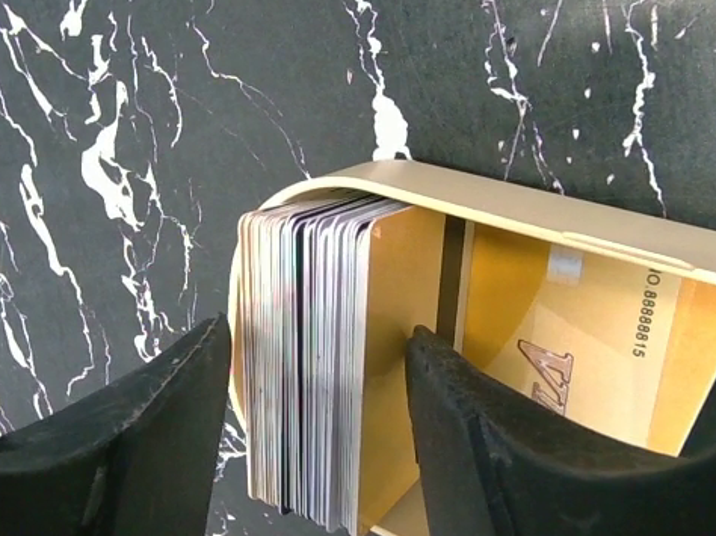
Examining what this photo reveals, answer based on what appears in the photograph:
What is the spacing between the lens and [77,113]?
0.764 feet

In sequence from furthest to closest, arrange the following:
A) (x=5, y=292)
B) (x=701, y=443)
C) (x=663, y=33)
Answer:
(x=5, y=292) > (x=701, y=443) > (x=663, y=33)

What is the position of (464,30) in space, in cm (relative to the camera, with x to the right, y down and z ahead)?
(2.9, -6.5, 16.2)

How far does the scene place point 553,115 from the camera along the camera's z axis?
0.159 m

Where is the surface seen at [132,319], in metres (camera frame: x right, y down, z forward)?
(-0.100, 0.023, 0.256)

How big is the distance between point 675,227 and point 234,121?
0.137 metres

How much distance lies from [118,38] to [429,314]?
156mm

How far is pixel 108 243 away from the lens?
0.249 meters

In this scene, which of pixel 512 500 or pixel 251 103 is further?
pixel 251 103

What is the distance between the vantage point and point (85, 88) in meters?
0.227

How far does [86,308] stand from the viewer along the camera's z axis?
268 millimetres

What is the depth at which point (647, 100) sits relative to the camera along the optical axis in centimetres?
14.9

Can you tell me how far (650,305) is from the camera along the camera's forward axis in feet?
0.481

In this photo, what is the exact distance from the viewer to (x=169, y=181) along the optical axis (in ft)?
0.731

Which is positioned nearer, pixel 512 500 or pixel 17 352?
pixel 512 500

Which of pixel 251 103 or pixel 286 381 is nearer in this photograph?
pixel 286 381

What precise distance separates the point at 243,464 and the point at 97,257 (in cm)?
11.1

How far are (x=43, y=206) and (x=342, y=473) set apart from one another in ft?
0.644

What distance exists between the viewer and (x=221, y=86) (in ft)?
0.656

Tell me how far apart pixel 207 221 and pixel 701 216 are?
158 millimetres

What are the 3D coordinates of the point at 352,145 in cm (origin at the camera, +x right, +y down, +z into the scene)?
(-0.2, -3.8, 18.6)

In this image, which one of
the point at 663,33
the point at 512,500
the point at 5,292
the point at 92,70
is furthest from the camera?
the point at 5,292

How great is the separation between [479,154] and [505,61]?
26 mm
